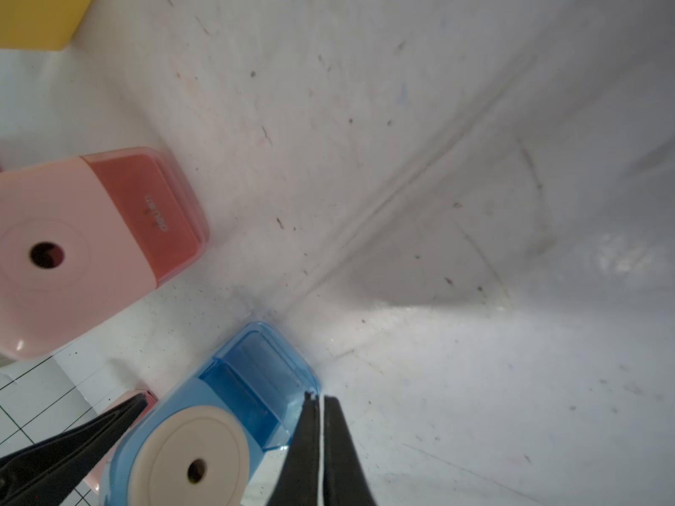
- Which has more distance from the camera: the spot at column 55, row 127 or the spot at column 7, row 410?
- the spot at column 7, row 410
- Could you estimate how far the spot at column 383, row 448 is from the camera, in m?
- 0.153 m
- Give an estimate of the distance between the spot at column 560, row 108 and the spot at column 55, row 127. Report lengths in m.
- 0.240 m
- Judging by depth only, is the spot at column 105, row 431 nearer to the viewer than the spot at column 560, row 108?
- no
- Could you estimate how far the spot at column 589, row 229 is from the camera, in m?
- 0.073 m
